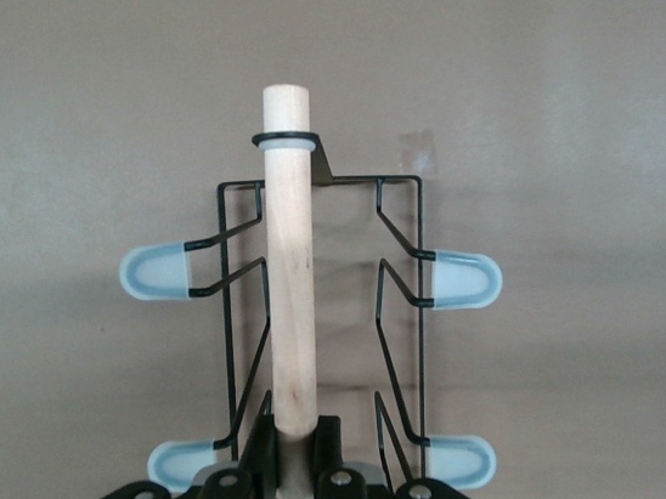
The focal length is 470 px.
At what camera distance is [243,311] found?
0.326 m

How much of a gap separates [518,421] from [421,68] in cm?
24.7

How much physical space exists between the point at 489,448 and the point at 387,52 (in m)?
0.246

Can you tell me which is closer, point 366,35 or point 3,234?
point 366,35

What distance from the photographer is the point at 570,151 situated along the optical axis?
309 mm

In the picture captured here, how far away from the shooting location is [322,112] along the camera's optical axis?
316 mm

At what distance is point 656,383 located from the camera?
0.314 m

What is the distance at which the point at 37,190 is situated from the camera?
1.079ft

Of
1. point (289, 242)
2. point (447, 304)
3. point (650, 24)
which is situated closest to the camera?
point (289, 242)

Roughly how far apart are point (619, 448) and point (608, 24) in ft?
0.921

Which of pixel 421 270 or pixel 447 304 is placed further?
pixel 421 270

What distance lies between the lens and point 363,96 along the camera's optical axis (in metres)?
0.314

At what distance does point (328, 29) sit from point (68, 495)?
0.383 m

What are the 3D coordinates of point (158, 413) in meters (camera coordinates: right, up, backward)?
(-0.126, -0.118, -0.333)

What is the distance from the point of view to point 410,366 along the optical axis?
0.322m

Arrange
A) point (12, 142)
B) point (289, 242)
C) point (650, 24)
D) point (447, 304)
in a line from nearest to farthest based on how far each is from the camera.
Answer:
1. point (289, 242)
2. point (447, 304)
3. point (650, 24)
4. point (12, 142)

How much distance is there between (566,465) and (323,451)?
0.868 feet

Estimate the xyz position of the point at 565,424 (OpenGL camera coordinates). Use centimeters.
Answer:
(16.0, -12.0, -31.9)

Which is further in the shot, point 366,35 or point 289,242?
point 366,35

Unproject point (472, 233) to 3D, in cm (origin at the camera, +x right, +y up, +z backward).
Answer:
(9.3, 1.0, -31.5)

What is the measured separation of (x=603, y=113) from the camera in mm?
307

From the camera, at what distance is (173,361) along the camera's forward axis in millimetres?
331

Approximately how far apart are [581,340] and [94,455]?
0.356 meters
